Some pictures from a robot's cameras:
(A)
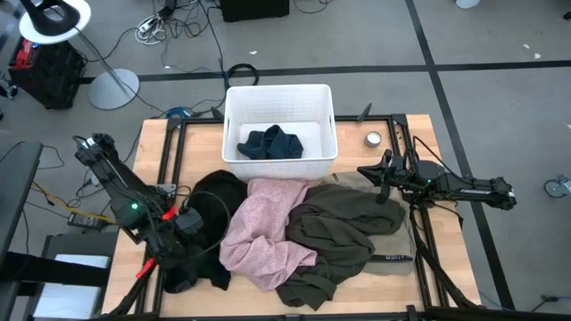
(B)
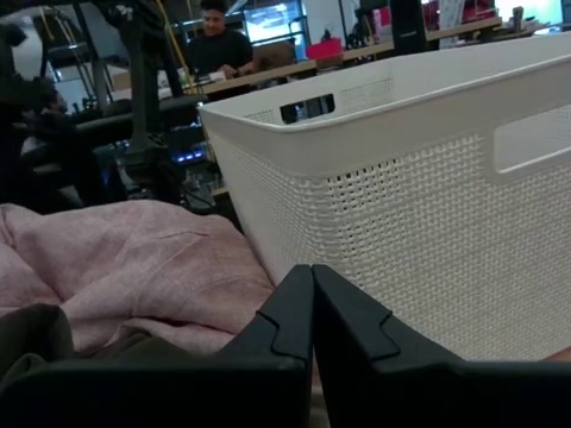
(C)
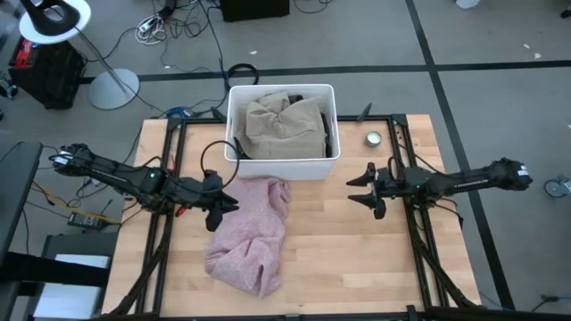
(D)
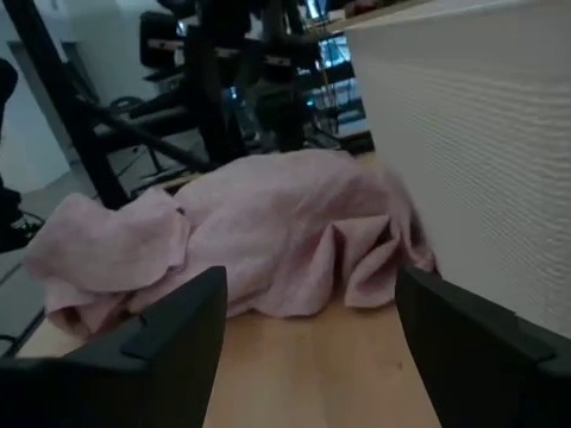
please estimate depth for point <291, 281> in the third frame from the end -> approximately 3.6 in
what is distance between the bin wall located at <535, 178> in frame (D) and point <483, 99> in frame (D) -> approximately 1.7 in
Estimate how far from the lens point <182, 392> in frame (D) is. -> approximately 2.8 in
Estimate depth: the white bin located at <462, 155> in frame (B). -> approximately 7.6 in
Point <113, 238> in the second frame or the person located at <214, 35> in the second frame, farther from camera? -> the person located at <214, 35> in the second frame
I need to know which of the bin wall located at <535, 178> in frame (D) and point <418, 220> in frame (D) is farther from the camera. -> point <418, 220> in frame (D)
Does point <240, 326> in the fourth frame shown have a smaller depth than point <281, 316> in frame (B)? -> no
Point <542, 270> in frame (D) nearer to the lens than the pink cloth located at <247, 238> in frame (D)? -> yes
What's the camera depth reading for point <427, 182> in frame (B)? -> approximately 7.5 in
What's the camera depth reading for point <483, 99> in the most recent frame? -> approximately 6.7 in
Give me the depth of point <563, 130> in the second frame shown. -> approximately 14.2 in
